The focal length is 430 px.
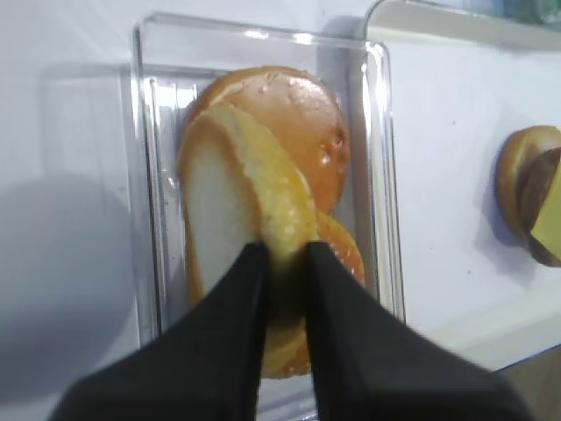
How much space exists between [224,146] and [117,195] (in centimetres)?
11.4

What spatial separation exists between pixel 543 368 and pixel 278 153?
14.45 inches

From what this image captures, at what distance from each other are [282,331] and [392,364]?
2.24 inches

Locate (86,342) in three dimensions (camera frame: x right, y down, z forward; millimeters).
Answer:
(-94, 73, 209)

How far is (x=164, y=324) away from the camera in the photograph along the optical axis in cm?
22.6

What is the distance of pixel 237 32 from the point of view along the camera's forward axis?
0.805 ft

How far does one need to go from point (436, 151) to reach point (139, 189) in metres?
0.212

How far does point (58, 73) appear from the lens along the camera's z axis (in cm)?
20.4

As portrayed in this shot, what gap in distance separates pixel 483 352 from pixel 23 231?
326mm

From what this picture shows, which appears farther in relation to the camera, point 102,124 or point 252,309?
point 102,124

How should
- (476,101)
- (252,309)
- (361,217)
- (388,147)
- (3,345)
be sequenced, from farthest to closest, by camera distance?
(476,101)
(388,147)
(361,217)
(3,345)
(252,309)

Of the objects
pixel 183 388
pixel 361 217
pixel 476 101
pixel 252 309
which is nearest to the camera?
pixel 183 388

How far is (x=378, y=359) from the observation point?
0.206 ft

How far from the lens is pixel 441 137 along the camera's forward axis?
0.320 m

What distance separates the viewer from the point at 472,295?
1.101 ft

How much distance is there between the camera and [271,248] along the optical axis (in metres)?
0.109

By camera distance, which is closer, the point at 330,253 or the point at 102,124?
the point at 330,253

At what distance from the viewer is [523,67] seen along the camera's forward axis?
36.5 cm

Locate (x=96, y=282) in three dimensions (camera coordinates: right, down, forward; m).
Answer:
(-0.090, 0.045, 0.211)

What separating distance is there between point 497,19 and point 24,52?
0.962 feet

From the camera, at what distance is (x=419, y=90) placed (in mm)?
309

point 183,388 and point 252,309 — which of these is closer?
point 183,388

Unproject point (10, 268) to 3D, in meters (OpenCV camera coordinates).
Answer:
(-0.122, 0.035, 0.195)
